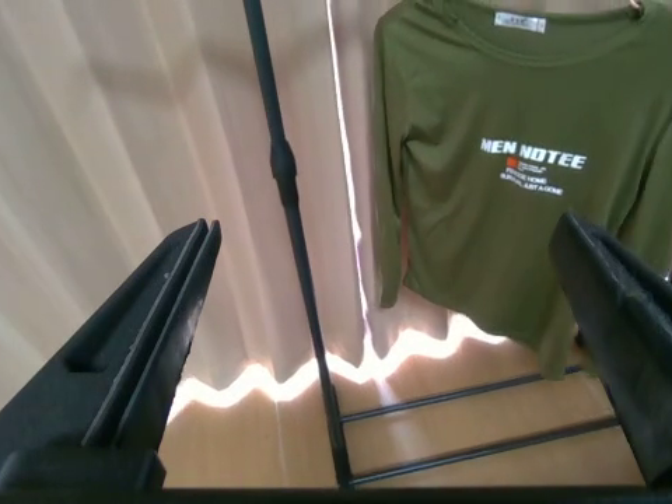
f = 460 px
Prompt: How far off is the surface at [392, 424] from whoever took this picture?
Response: Roughly 110.6 centimeters.

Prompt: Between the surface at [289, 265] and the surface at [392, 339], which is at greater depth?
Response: Looks like the surface at [392, 339].

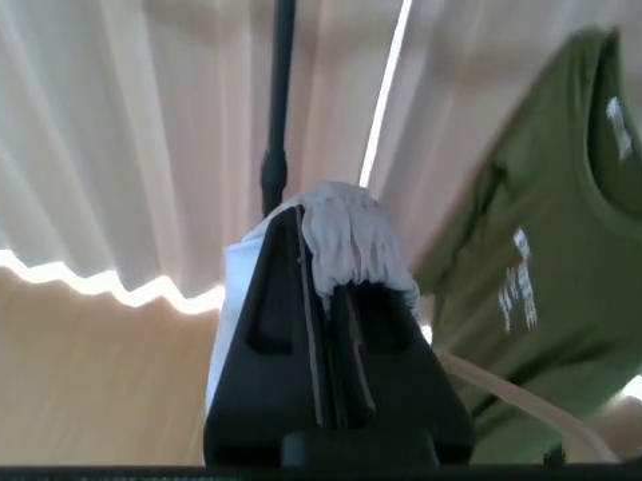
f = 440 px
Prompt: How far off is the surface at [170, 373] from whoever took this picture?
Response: Roughly 114.6 centimeters.

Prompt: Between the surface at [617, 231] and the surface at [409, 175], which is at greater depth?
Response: Looks like the surface at [409, 175].

